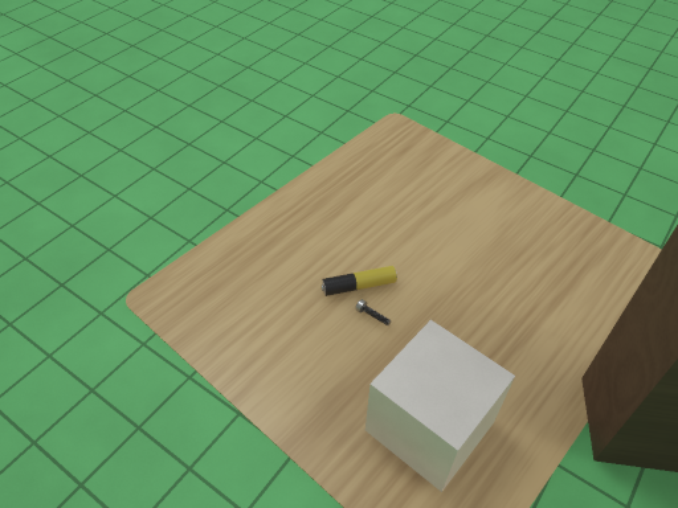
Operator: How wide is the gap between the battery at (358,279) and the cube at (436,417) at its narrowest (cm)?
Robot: 5.8cm.
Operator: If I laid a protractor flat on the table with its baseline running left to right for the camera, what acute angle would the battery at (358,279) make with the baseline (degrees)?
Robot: 15 degrees.
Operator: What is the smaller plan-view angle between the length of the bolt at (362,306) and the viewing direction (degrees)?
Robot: 54 degrees.
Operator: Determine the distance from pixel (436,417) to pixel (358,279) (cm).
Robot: 11.5cm.
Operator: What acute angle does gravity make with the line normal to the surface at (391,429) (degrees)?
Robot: 90 degrees.
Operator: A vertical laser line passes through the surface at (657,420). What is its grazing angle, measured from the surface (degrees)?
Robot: 0 degrees.
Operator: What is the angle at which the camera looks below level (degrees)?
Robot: 48 degrees.
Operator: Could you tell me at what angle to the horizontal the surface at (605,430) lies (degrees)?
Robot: 90 degrees.
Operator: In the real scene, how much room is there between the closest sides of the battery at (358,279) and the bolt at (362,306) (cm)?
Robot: 0.9cm.
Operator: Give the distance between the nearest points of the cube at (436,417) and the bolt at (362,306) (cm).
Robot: 3.1cm.
